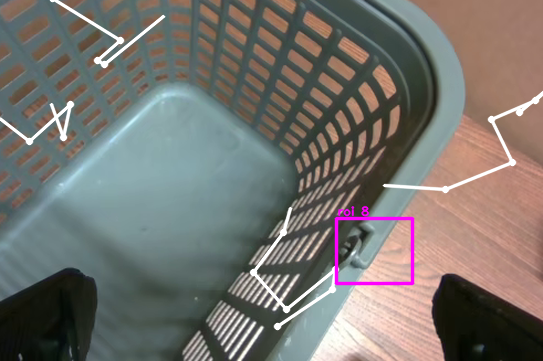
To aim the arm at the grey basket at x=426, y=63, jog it 11 cm right and 3 cm up.
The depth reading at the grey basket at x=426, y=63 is 23 cm.
